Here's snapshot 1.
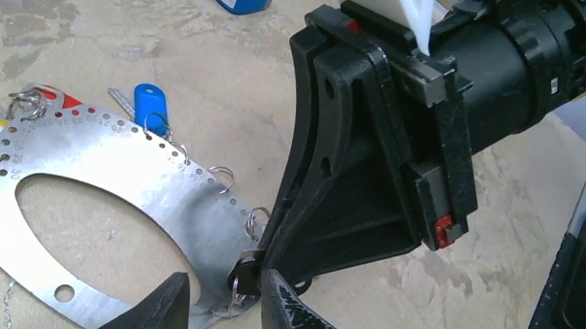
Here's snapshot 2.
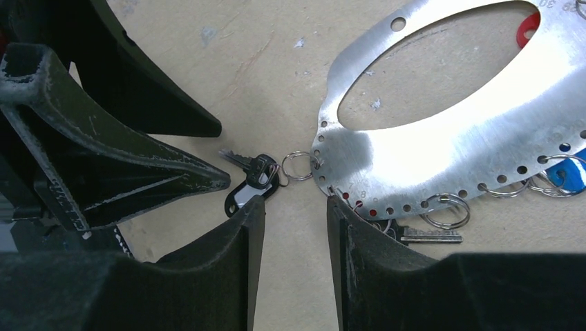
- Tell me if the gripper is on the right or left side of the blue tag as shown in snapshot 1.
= right
